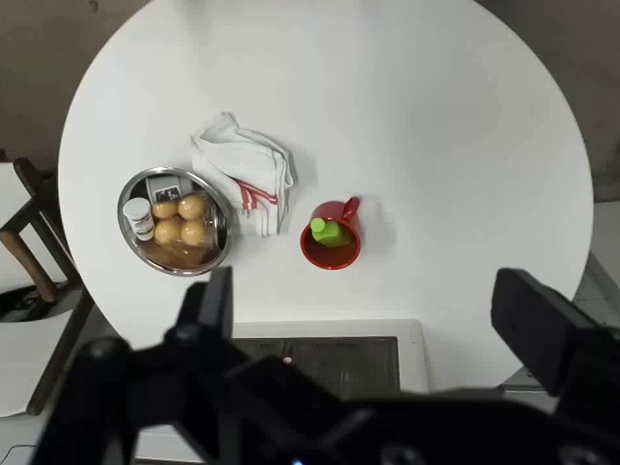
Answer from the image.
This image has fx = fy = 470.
the metal bowl at x=176, y=223 vs point x=28, y=294 nearer - the metal bowl at x=176, y=223
point x=307, y=167 depth estimate - 77.7 cm
estimated 3D distance, point x=205, y=36 to the metal bowl at x=176, y=223 - 29.5 cm
point x=322, y=93 z-depth - 72.0 cm
